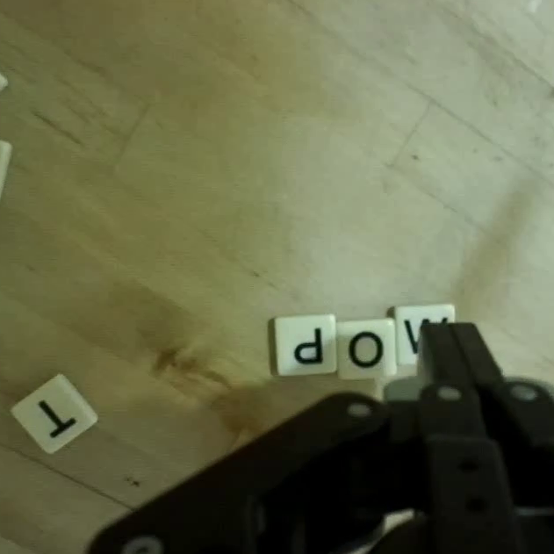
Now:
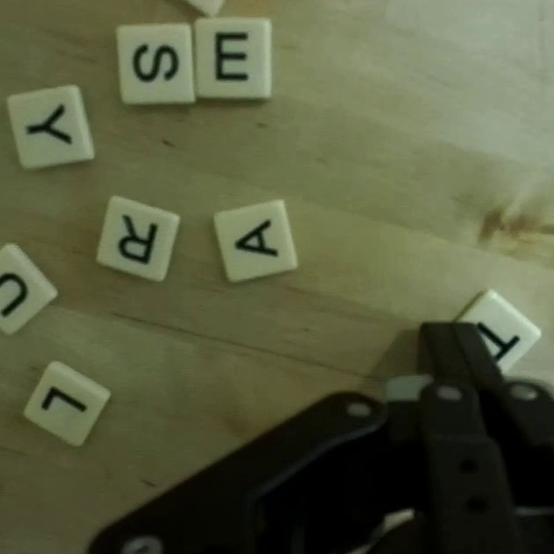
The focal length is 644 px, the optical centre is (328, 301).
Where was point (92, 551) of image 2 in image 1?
on the gripper
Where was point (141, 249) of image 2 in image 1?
out of view
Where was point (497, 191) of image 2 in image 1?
[176, 335]
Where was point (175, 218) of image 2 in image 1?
out of view
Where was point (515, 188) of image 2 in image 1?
[191, 336]
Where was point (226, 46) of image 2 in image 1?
out of view
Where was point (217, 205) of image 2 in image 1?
out of view
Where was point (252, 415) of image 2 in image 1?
out of view
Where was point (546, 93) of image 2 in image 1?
[231, 270]
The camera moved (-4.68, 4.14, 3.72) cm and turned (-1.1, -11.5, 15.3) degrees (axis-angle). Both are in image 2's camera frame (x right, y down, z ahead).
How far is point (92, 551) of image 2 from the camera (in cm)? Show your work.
In image 1: it moves with the camera, so can't triangulate
Depth by eye ~ 8.4 cm
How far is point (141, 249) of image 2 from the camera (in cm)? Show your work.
In image 1: out of view, so can't triangulate
Depth by eye ~ 17.1 cm
